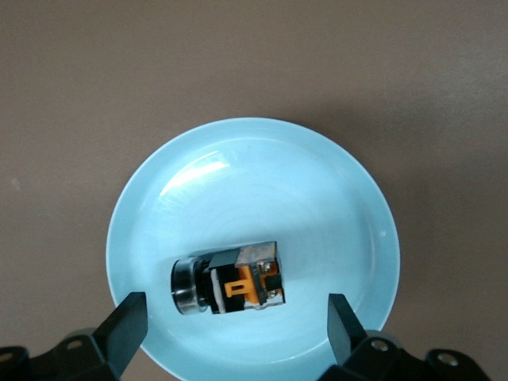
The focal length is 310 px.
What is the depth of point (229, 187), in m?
0.198
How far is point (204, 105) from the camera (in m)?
0.198
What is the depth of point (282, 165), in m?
0.193
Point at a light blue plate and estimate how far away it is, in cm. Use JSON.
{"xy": [233, 182], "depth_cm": 19.8}
